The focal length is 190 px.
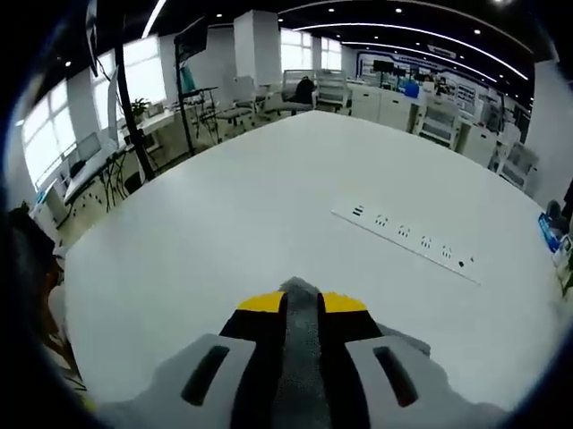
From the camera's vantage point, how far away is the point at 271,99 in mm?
2940

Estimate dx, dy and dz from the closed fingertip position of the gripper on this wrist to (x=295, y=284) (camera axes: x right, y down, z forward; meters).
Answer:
(-0.011, 0.035, 0.081)

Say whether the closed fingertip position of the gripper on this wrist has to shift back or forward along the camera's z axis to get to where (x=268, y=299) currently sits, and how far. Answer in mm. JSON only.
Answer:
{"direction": "back", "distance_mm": 32}

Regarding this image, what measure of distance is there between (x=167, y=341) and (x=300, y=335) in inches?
6.42

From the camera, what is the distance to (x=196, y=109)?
5.656 feet

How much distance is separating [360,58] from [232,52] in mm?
4468

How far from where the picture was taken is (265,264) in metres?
0.237

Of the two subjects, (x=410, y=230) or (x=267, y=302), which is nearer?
(x=267, y=302)

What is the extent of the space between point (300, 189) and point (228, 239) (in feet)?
0.542

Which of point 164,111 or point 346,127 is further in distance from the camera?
point 164,111

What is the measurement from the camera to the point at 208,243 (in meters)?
0.263

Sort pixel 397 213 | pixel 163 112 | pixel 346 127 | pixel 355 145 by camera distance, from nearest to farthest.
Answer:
pixel 397 213, pixel 355 145, pixel 346 127, pixel 163 112

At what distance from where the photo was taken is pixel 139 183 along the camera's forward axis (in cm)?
153.3

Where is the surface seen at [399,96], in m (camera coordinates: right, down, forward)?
(1.438, -1.528, 1.959)

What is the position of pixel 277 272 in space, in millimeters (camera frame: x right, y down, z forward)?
(-22, 81, 227)

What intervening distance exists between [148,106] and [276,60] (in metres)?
3.260

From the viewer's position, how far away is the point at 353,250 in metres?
0.247

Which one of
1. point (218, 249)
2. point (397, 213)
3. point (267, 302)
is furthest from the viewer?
point (397, 213)

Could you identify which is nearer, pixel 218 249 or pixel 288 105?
pixel 218 249

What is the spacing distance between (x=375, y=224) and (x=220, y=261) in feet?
0.788

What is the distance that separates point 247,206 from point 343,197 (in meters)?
0.172

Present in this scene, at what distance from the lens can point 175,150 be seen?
2.397 meters

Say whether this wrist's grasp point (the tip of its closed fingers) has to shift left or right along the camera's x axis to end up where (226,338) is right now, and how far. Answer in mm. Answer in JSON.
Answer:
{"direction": "left", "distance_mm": 39}

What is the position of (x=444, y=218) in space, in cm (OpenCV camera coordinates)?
(28.9, 2.1, 28.0)

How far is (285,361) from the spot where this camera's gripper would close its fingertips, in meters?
0.099

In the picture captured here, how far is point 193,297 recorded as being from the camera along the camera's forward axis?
0.196 m

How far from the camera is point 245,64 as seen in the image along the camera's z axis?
3.194 meters
